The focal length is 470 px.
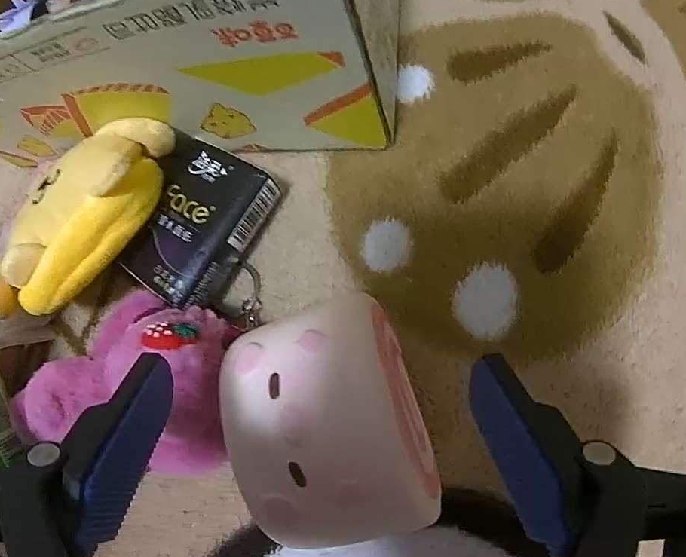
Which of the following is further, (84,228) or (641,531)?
(84,228)

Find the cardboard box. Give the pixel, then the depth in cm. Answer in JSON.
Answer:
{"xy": [203, 61], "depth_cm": 13.6}

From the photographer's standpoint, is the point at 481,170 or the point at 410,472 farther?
the point at 481,170

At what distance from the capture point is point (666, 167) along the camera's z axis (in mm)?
160

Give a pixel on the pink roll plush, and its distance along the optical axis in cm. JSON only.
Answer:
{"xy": [331, 430], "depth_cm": 12.0}

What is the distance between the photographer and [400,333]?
0.17 meters

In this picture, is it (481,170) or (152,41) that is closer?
(152,41)

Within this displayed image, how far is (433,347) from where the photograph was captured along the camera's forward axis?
0.556 ft

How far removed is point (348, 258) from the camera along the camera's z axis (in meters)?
0.19

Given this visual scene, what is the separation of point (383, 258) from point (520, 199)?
0.06 meters

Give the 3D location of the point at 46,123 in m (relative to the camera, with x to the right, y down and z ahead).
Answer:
(-0.142, -0.071, 0.181)

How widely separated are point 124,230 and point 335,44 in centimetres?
10.4

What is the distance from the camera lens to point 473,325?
168mm

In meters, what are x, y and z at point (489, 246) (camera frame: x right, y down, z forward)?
(0.057, -0.012, 0.174)

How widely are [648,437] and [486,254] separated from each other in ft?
0.32

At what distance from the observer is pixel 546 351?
0.520 ft

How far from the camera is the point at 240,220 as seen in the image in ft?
0.58

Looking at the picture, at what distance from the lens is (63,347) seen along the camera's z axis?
20.5 centimetres

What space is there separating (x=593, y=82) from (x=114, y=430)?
22.0 cm
